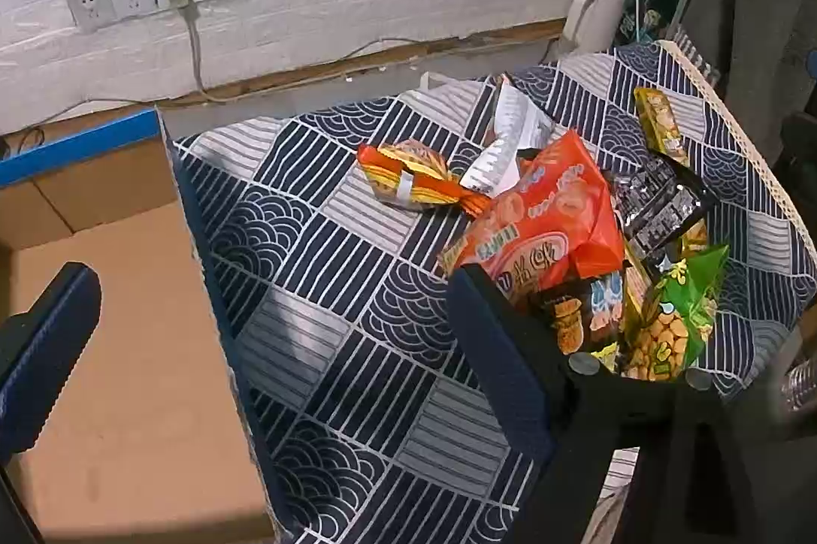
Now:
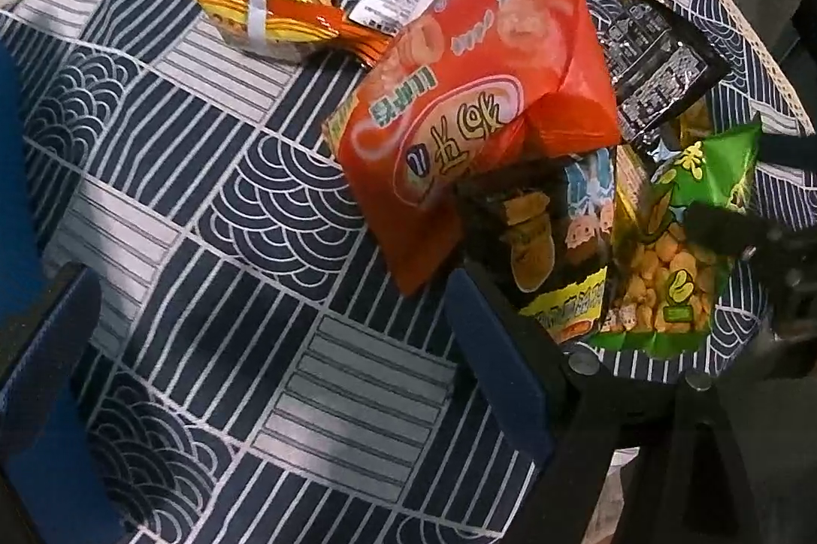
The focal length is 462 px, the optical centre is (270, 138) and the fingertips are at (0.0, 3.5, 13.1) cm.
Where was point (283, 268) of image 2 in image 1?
[415, 349]
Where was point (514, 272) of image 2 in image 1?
[558, 345]
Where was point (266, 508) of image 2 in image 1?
[402, 504]
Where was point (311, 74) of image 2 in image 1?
[428, 219]
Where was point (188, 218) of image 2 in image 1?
[355, 317]
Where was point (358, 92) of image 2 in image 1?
[467, 237]
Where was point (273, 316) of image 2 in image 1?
[409, 379]
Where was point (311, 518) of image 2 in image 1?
[430, 509]
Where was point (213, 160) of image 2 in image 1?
[368, 278]
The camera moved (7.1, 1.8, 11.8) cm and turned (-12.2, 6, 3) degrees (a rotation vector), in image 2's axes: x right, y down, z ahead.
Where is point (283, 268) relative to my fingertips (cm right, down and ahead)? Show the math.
Match in image 1: (415, 349)
Lens distortion: too large to triangulate
Estimated depth ≈ 21.1 cm
Right of the camera ≈ 0.6 cm
Down from the camera ≈ 6.1 cm
From the fingertips = (right, down, depth) - fingertips = (0.6, 6.1, 21.1) - (0.0, 3.5, 13.1) = (0.6, 2.6, 8.0) cm
If I closed now, would that point be between the fingertips? no
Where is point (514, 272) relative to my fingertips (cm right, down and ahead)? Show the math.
Match in image 1: (558, 345)
Lens distortion: too large to triangulate
Estimated depth ≈ 14.6 cm
Right of the camera ≈ 8.8 cm
Down from the camera ≈ 4.9 cm
From the fingertips = (right, down, depth) - fingertips = (8.8, 4.9, 14.6) - (0.0, 3.5, 13.1) = (8.8, 1.4, 1.5) cm
If I closed now, would that point be between the fingertips? no
